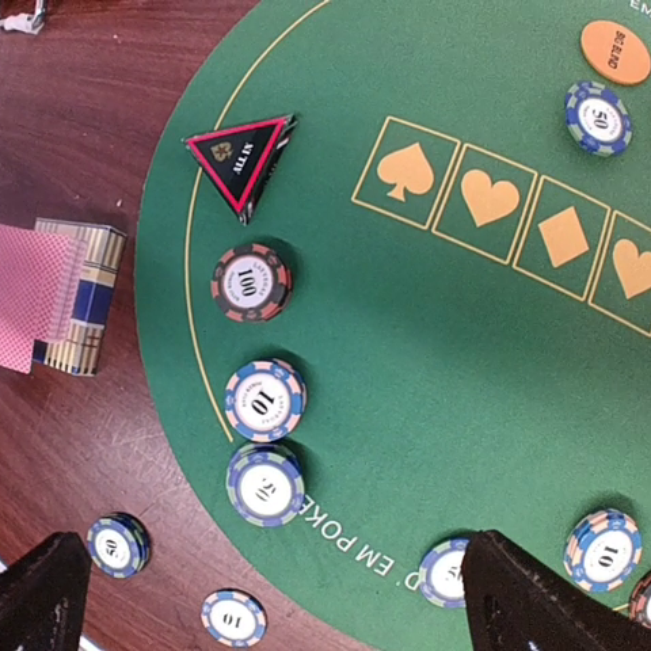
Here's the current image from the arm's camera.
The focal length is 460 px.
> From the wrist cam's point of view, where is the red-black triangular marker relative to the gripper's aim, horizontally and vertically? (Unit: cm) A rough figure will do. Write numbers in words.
left by one centimetre, then up by seven centimetres
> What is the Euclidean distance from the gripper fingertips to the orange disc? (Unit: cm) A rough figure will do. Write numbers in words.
thirty-two centimetres
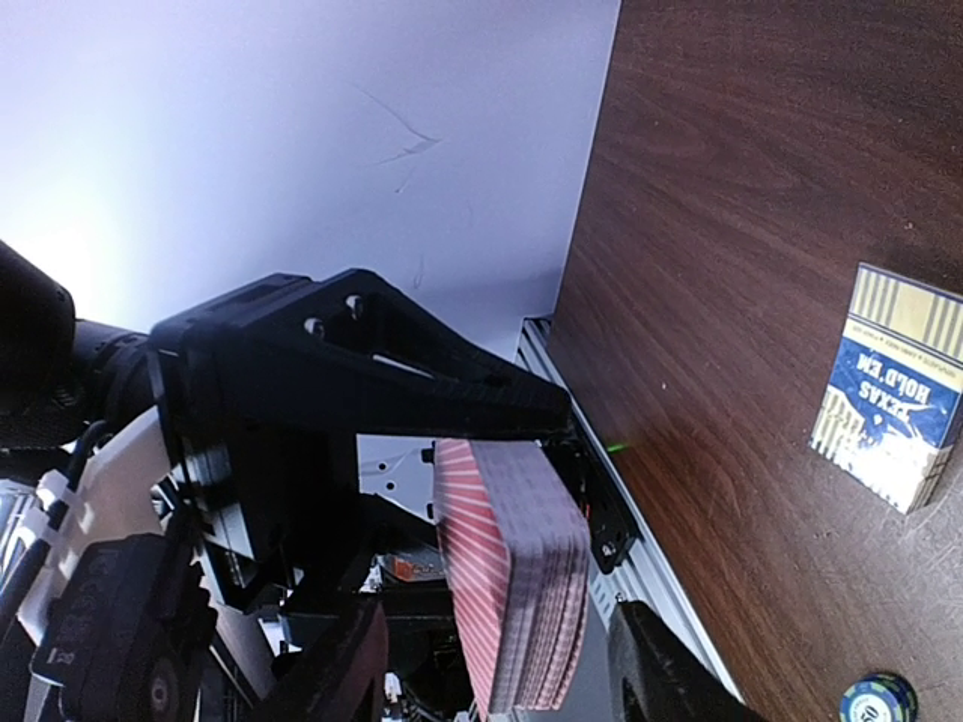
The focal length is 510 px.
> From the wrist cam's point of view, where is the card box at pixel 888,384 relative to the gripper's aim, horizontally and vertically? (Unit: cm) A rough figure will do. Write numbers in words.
right by sixteen centimetres, then up by one centimetre
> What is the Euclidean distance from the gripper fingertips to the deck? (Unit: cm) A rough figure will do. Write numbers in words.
two centimetres
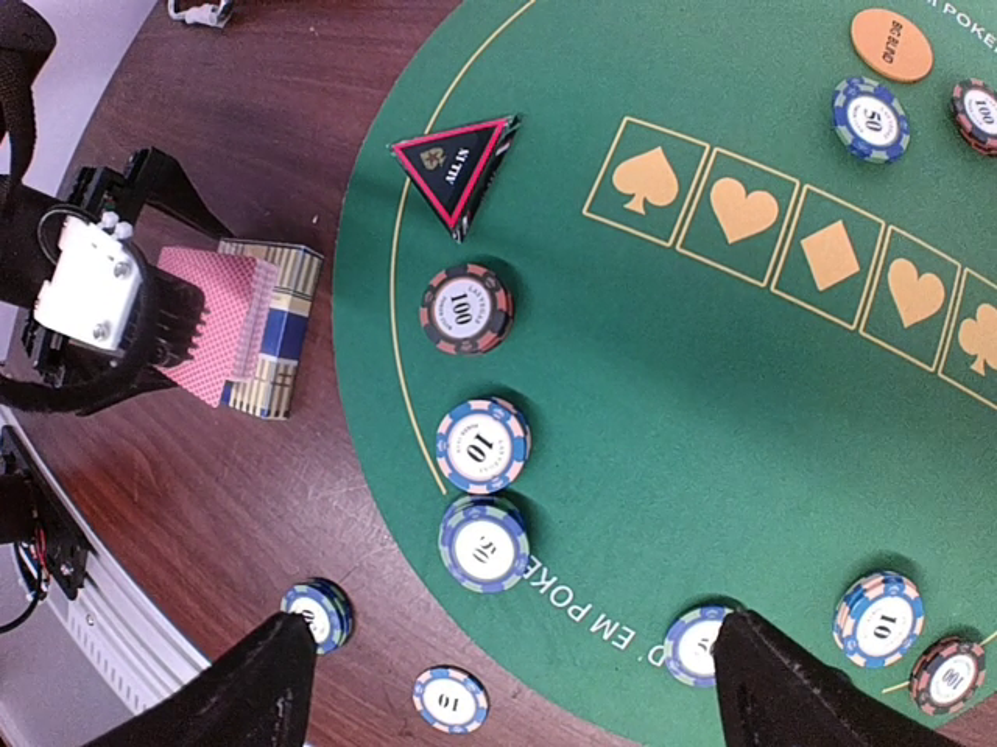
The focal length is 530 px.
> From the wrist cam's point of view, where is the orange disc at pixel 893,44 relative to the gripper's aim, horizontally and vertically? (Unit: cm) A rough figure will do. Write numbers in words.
right by twenty centimetres, then up by seventeen centimetres
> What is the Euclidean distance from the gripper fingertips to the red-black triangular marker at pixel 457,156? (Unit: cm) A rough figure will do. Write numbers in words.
twenty-two centimetres
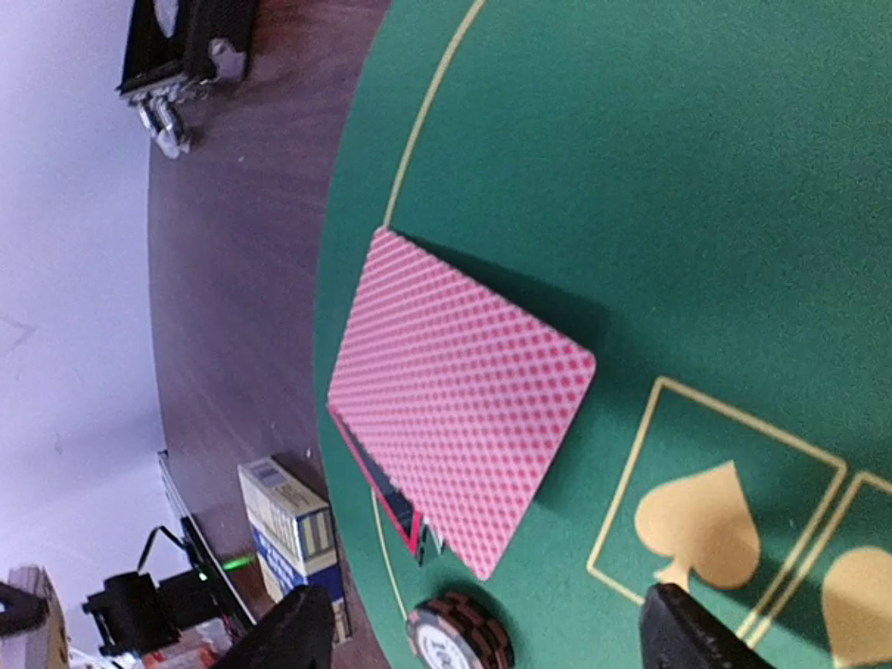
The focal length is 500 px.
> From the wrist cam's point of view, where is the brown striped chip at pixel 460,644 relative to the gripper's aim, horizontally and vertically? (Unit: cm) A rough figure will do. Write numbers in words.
left by one centimetre, then down by five centimetres
